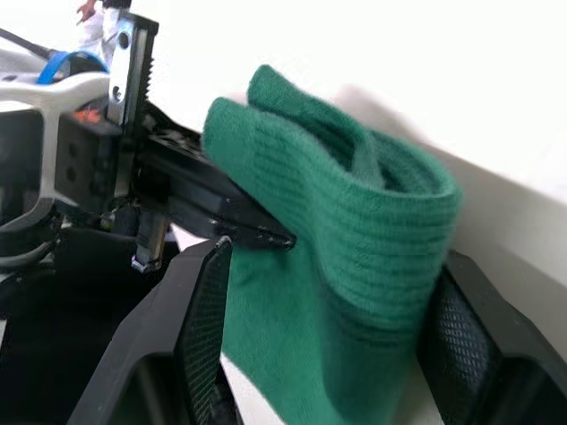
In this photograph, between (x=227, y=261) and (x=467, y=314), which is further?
(x=227, y=261)

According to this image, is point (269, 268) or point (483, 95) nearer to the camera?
point (483, 95)

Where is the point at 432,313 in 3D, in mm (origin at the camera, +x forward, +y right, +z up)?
(74, 31, -21)

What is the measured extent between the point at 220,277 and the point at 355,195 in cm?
3.9

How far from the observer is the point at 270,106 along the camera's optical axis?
10.8 cm

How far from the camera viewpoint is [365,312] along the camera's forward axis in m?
0.073

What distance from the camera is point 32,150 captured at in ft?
0.425

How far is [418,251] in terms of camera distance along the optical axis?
0.066 meters

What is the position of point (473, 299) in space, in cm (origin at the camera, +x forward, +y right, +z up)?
(6.5, 3.5, -1.6)

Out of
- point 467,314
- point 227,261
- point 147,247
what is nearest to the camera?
point 467,314

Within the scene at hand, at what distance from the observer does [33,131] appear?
127mm

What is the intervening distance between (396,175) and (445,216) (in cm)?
1.8

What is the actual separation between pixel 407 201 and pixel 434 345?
0.106 ft

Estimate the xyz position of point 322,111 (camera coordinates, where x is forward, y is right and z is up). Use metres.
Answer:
(0.102, 0.011, 0.029)

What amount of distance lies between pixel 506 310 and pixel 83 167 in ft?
0.460

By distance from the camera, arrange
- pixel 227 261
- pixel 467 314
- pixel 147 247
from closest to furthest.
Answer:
pixel 467 314 < pixel 227 261 < pixel 147 247

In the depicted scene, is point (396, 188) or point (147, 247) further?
point (147, 247)

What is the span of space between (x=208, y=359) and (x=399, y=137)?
79 mm

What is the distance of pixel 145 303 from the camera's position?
6.8cm

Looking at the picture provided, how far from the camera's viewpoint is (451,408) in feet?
0.222

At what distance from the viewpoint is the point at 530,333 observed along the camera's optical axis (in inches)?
2.41

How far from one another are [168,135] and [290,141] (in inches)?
3.27

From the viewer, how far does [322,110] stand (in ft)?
0.335
